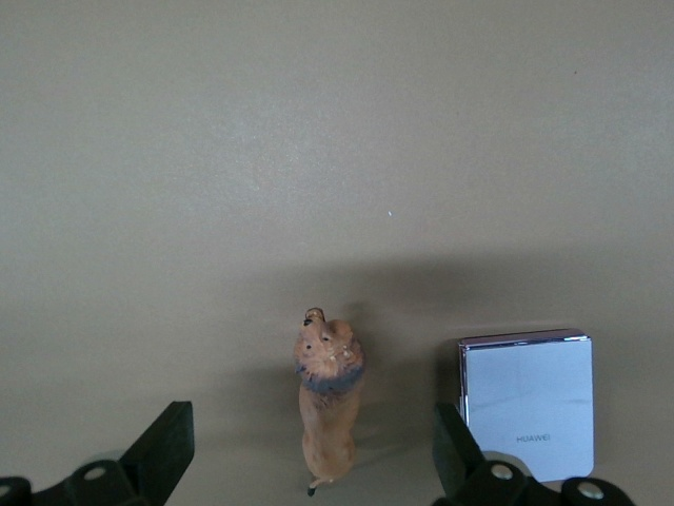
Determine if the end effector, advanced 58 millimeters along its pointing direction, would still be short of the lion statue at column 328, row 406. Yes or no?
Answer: No
